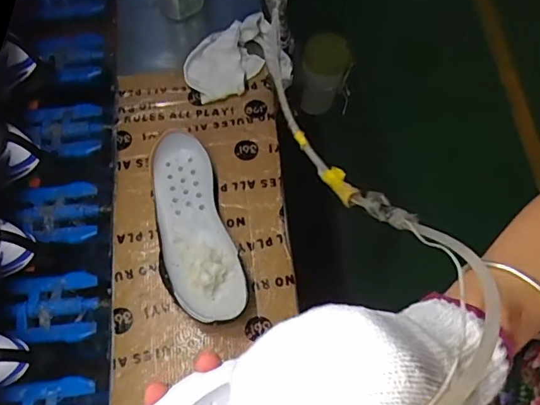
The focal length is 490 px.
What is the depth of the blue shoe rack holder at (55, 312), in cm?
63.7
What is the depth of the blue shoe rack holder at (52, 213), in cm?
67.7
